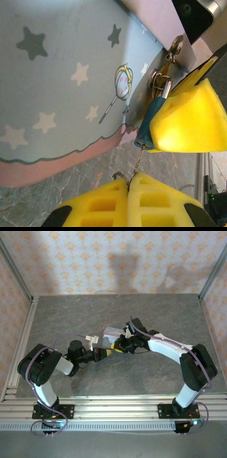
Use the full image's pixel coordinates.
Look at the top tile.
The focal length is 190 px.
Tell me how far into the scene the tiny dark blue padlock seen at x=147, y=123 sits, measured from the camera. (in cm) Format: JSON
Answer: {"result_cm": 9.1}
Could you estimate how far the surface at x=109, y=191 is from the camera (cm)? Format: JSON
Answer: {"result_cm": 7.4}
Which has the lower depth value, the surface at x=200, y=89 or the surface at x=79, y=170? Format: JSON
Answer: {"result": "surface at x=200, y=89"}
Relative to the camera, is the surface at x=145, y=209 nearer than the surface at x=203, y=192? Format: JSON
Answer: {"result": true}
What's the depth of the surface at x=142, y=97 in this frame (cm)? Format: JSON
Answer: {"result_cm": 10.2}
